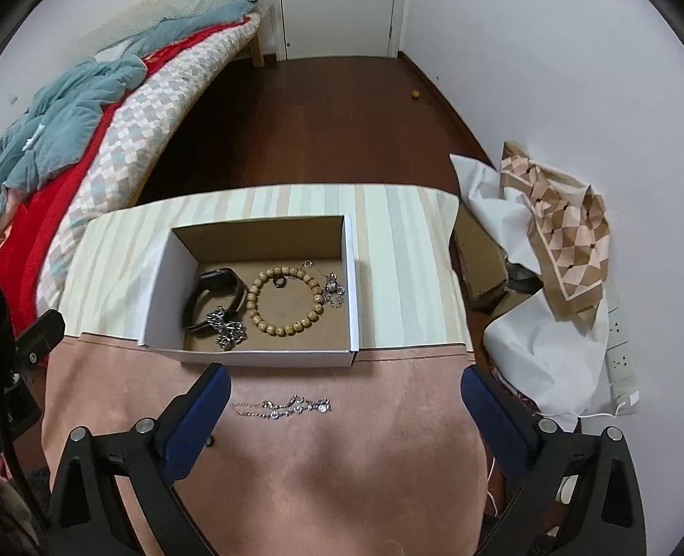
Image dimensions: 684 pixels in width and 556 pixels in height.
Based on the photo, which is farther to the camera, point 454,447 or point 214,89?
point 214,89

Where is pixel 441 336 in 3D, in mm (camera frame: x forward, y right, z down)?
(260, 99, 58)

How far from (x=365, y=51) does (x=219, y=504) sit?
8.075 ft

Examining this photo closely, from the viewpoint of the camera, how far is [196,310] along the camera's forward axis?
26.6cm

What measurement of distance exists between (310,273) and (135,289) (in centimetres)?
22.1

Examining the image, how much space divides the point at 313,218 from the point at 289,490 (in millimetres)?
246

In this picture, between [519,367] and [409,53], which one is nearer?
[519,367]

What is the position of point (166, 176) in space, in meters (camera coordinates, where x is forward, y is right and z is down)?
(0.987, -0.772, -0.452)

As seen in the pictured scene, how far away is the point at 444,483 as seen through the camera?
0.193 meters

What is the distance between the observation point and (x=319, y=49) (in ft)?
5.194

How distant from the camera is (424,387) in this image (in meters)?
0.237

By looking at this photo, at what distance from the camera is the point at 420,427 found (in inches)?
8.68

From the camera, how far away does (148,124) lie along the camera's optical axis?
0.463m

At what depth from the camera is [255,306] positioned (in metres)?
0.268

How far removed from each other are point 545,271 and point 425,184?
566mm

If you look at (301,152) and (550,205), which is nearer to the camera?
(550,205)

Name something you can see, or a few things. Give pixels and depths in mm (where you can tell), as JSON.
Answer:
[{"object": "black watch", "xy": [217, 287], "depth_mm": 265}, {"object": "patterned cloth", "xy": [568, 233], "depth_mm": 486}, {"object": "chunky silver chain", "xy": [228, 330]}, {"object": "white cardboard box", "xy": [266, 358], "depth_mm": 199}, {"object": "small ring", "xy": [278, 281]}, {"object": "silver bracelet", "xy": [286, 409]}]

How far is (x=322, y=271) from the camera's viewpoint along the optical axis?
290mm
